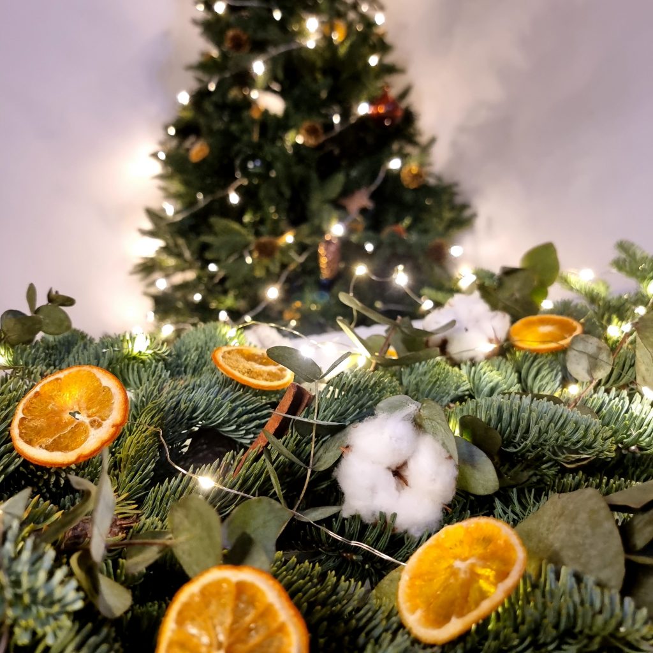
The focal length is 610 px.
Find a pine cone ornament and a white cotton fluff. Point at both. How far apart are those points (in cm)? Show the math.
Pine cone ornament: pixel (329, 257), depth ≈ 108.4 cm
White cotton fluff: pixel (396, 473), depth ≈ 33.5 cm
Offset across the image ≈ 20.5 cm
Depth offset = 108.4 - 33.5 = 74.9 cm
Total distance = sqrt(offset across the image^2 + depth offset^2) = sqrt(20.5^2 + 74.9^2) = 77.7 cm
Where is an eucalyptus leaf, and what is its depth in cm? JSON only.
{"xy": [575, 536], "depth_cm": 27.7}
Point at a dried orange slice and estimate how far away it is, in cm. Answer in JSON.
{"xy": [460, 578], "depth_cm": 27.5}
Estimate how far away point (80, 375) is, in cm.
35.5
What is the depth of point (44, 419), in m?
0.342
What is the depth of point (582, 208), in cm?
100.6
